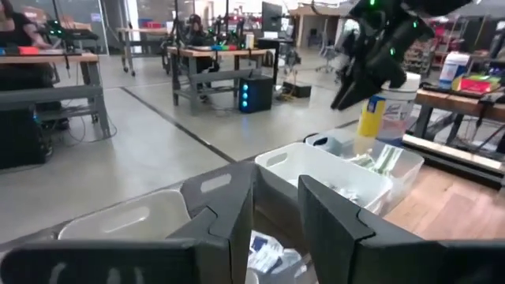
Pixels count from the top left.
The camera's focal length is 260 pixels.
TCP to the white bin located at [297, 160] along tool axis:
15.1 in
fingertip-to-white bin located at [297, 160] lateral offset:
right 3.0 in
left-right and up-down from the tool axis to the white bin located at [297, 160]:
right 3.0 in / down 6.1 in
